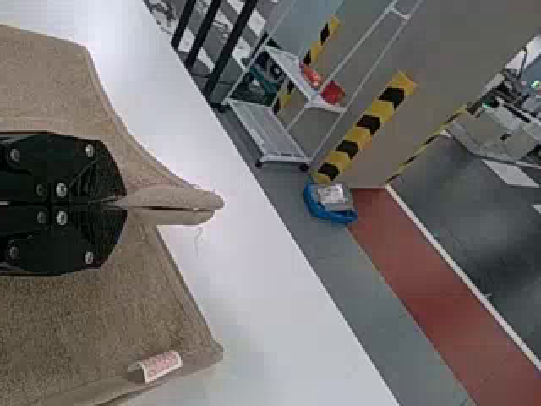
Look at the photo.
The distance of pixel column 212, row 146 from the towel at column 66, row 325 is about 0.30 m.
The z-distance from the camera to the towel at column 66, row 325 is 0.24 m.
From pixel column 242, row 46 to pixel column 300, row 244 it is 2.09 m.
Relative to the camera, pixel column 526, row 41 sits at a depth of 2.21 m.
Pixel column 464, row 389 has a depth from the camera of 1.74 m.
Of the two, pixel column 300, row 244 and pixel column 372, row 151, the one nearest the camera is pixel column 300, row 244.
In the real scene, pixel column 526, row 41 and pixel column 464, row 389 are separated by 1.96 m, point to point.
